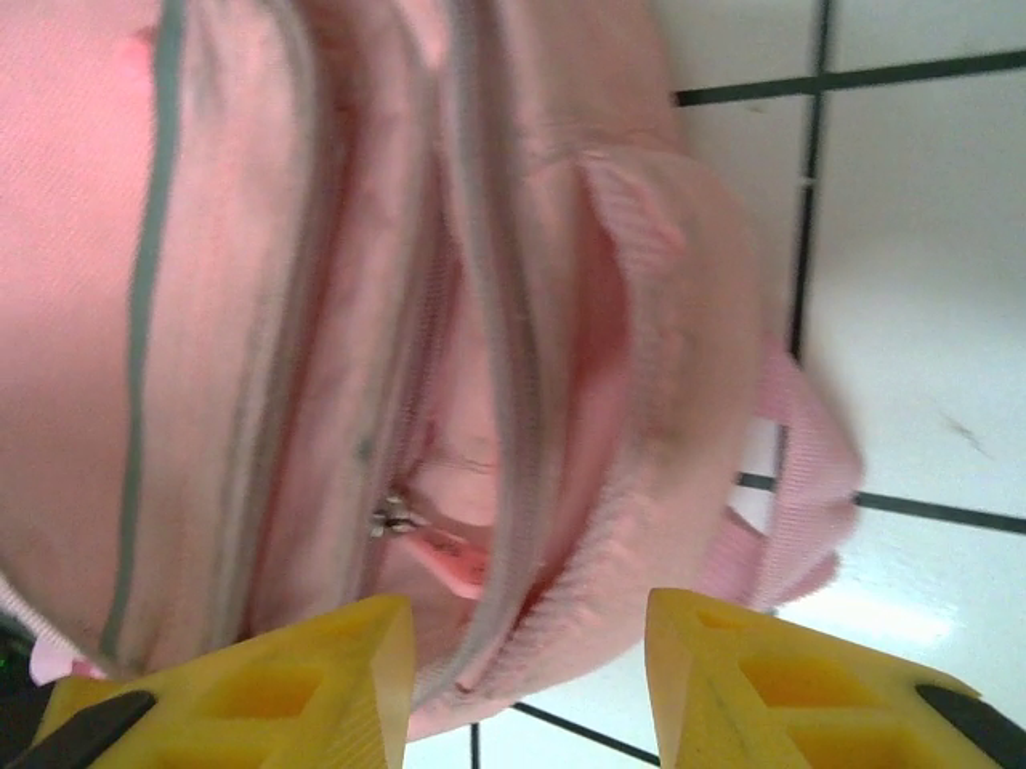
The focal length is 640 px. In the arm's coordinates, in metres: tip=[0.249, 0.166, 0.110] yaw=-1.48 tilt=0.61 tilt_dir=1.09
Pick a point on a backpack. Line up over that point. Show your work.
Backpack: pixel (379, 292)
Where the gripper would land: (623, 538)
Gap right in the image: about -0.059 m
Gap up in the image: about 0.050 m
Image right, in the arm's axes = (cos(yaw), sin(yaw)) = (cos(-1.48), sin(-1.48)) = (0.091, -0.996)
Image up, in the arm's axes = (-sin(yaw), cos(yaw)) = (0.996, 0.091)
Move = gap right * image right + gap up * image up = -0.059 * (0.091, -0.996) + 0.050 * (0.996, 0.091) = (0.044, 0.063) m
Target = tip + move = (0.249, 0.166) + (0.044, 0.063) = (0.293, 0.229) m
Length of the move = sqrt(0.044^2 + 0.063^2) = 0.077 m
Already lined up (within 0.02 m)? 0.077 >= 0.02, so no
